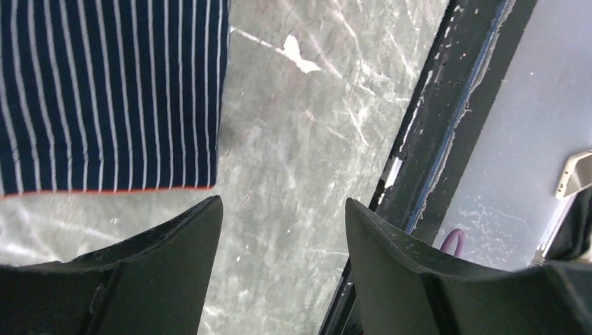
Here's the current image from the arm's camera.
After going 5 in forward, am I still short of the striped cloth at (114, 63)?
No
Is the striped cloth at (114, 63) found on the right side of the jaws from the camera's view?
No
